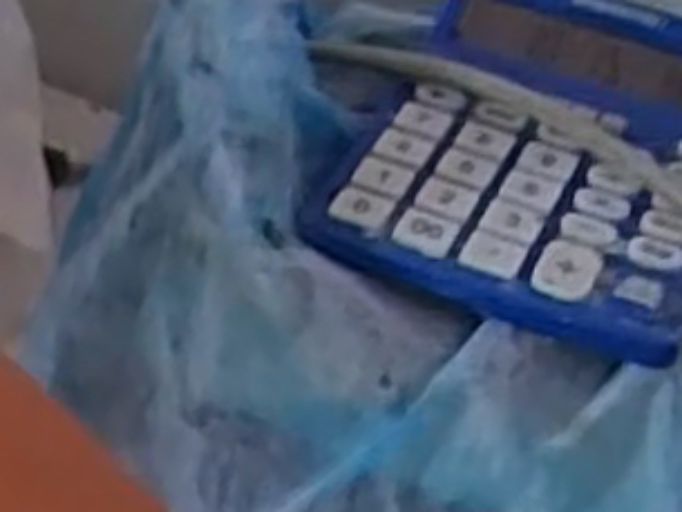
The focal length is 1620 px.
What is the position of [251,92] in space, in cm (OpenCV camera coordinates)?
(-2.7, -5.0, 49.0)

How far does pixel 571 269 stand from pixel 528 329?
2.3 cm

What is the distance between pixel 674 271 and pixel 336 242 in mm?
100

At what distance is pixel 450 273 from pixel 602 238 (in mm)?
50

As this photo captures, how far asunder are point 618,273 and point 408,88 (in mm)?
102

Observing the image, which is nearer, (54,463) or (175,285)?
(54,463)

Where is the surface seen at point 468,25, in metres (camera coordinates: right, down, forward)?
(0.044, -0.080, 0.564)

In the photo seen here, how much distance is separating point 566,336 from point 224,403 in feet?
0.33

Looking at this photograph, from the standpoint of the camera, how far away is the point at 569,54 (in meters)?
0.56

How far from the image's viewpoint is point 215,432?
1.572ft

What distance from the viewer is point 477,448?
467 mm

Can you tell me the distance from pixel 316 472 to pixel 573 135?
14.1 centimetres

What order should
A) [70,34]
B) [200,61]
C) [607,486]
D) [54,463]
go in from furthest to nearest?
[70,34], [200,61], [607,486], [54,463]

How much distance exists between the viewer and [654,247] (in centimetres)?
49.5

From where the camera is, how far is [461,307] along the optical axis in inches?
18.85

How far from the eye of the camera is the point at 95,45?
77.0cm

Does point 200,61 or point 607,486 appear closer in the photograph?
point 607,486

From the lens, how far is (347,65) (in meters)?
0.56

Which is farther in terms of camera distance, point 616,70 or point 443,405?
point 616,70

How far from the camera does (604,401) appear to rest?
0.47m

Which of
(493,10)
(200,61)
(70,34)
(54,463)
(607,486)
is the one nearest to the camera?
(54,463)

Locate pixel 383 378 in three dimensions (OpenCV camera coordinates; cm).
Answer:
(1.2, 3.5, 46.9)

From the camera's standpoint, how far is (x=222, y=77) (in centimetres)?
50.2
